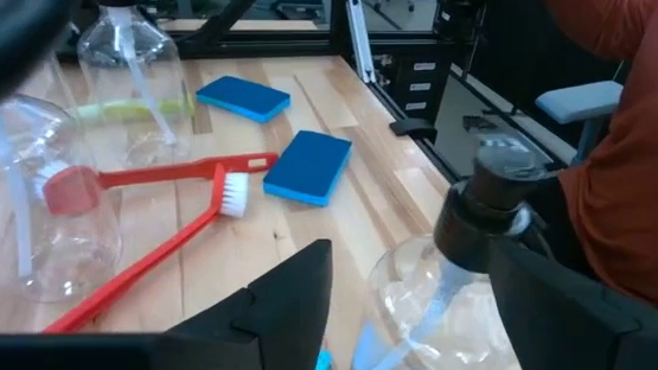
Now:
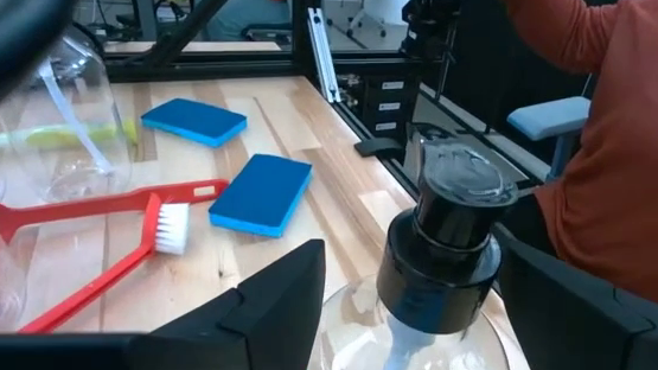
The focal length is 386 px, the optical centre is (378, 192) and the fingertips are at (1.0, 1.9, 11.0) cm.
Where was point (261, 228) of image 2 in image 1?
[309, 197]
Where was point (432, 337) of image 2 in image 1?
[472, 277]
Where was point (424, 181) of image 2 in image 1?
[477, 161]
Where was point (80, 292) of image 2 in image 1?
[161, 246]
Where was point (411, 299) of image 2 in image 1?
[462, 246]
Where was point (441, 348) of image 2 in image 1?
[477, 284]
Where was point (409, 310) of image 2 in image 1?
[460, 254]
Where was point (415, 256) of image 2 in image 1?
[467, 214]
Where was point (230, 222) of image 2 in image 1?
[281, 191]
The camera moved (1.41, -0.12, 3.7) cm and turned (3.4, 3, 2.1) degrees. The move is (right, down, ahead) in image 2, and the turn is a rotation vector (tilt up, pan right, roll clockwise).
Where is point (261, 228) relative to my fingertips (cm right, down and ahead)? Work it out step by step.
Match in image 1: (309, 197)
Lens distortion: small
Corrected for the turn = (309, 197) rotated by (-3.4, -3, -2.1) degrees = (288, 223)
Parallax in x = 288 - 261 = 27 px
Pixels from centre = 288 - 378 = -90 px
Depth = (focal length * move right - pixels from centre * move ahead) / parallax = (386 * 1.41 - (-90) * 3.7) / 27 = (544.26 - (-333)) / 27 = 877.26 / 27 = 32.5 cm
Right of the camera = (x - centre x) * depth / focal length = (261 - 378) * 32.5 / 386 = -9.9 cm
Down from the camera = (y - centre y) * depth / focal length = (228 - 192) * 32.5 / 386 = 3.0 cm
From the fingertips = (right, down, depth) - fingertips = (-9.9, 3.0, 32.5) - (1.0, 1.9, 11.0) = (-10.9, 1.1, 21.5) cm
Would the fingertips close on that exact spot? no
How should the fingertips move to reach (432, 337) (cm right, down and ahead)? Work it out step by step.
Match in image 1: (472, 277)
Lens distortion: small
Corrected for the turn = (472, 277) rotated by (-3.4, -3, -2.1) degrees = (456, 297)
Parallax in y = 297 - 337 = -40 px
Pixels from centre = 297 - 192 = 105 px
Depth = (focal length * move down - pixels from centre * move ahead) / parallax = (386 * (-0.12) - 105 * 3.7) / (-40) = (-46.32 - 388.5) / (-40) = -434.82 / (-40) = 10.9 cm
Right of the camera = (x - centre x) * depth / focal length = (432 - 378) * 10.9 / 386 = 1.5 cm
Down from the camera = (y - centre y) * depth / focal length = (337 - 192) * 10.9 / 386 = 4.1 cm
From the fingertips = (right, down, depth) - fingertips = (1.5, 4.1, 10.9) - (1.0, 1.9, 11.0) = (0.5, 2.2, -0.1) cm
Would the fingertips close on that exact spot? no
